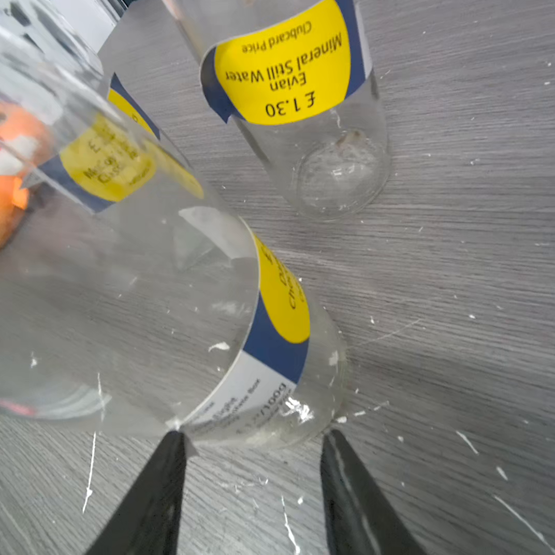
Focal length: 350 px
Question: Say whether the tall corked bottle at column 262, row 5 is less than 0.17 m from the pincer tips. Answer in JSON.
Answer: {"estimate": true}

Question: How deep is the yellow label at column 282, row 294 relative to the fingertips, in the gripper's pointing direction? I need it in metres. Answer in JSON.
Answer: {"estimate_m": 0.029}

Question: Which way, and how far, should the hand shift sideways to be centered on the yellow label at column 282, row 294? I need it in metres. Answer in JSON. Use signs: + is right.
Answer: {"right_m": 0.007}

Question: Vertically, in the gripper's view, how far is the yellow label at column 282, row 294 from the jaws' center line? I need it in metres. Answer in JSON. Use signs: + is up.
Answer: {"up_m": 0.026}

